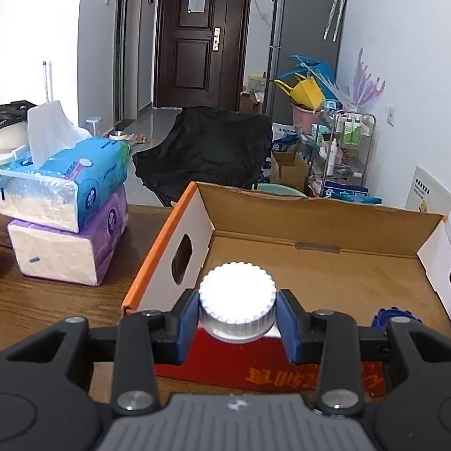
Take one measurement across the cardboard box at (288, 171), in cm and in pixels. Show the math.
True size ~ 22.5 cm
Edges: (271, 171), (307, 172)
Size in pixels = sqrt((307 - 271)**2 + (172 - 171)**2) = 36 px
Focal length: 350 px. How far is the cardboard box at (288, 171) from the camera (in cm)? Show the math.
Distance from the camera = focal length * true size / size in pixels = 350 * 22.5 / 36 = 218.8 cm
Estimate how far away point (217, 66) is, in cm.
419.5
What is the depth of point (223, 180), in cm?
149.5
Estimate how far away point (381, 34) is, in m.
1.734
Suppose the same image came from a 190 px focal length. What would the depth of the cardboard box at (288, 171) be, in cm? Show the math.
Distance from the camera = focal length * true size / size in pixels = 190 * 22.5 / 36 = 118.8 cm
